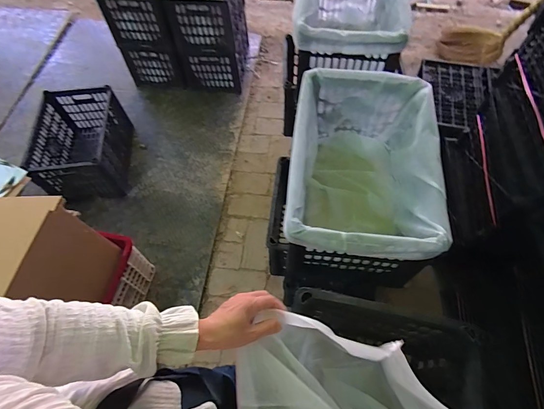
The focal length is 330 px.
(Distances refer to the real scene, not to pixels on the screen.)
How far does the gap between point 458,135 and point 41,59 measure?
2376mm

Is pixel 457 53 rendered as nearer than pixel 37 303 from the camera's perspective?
No

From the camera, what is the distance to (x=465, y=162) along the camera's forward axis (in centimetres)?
121.4

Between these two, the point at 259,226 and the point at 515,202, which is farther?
the point at 259,226

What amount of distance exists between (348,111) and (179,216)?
911 millimetres

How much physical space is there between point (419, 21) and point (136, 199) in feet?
6.949

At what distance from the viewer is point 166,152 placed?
1.656 metres

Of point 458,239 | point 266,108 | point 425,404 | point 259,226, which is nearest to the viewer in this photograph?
point 425,404

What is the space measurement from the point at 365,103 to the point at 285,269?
561 millimetres

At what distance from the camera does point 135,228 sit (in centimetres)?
145.3

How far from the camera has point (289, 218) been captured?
61.1 centimetres

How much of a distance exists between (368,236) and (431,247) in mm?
116

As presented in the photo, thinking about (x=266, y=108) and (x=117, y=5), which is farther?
(x=266, y=108)

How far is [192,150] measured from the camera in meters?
1.656

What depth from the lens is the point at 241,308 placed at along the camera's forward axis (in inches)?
18.47

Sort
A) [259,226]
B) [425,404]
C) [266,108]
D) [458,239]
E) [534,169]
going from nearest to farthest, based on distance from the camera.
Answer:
[425,404]
[534,169]
[458,239]
[259,226]
[266,108]

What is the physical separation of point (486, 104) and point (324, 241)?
918 millimetres

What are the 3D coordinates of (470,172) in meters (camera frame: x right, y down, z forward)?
(0.741, -0.118, 1.186)

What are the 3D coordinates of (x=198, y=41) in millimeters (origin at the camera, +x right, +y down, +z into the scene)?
(-352, -788, 1599)

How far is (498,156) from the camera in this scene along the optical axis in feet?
3.305

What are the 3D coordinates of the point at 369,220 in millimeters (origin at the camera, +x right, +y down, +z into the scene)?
(260, 43, 860)

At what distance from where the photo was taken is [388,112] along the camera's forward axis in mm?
858

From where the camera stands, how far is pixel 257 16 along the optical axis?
222.3 centimetres
